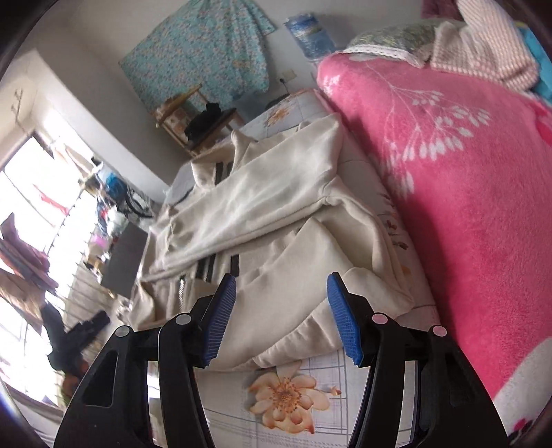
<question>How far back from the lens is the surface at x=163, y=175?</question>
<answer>approximately 156.6 centimetres</answer>
